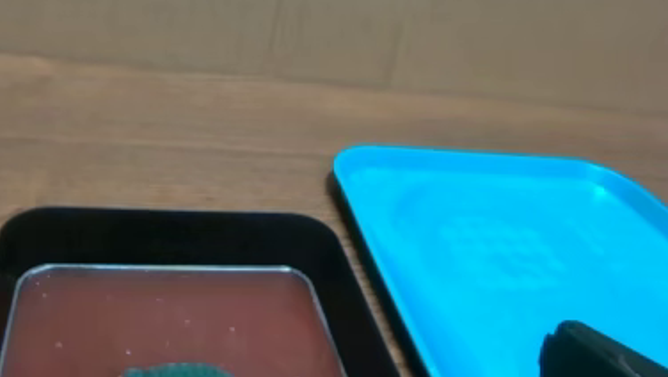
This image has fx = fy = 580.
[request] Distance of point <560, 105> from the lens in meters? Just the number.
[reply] 0.761
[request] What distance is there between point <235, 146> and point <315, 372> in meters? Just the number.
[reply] 0.231
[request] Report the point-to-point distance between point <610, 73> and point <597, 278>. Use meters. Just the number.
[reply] 0.408
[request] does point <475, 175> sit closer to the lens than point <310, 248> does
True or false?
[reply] False
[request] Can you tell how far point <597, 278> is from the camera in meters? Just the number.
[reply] 0.454
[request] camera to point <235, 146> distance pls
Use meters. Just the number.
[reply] 0.486
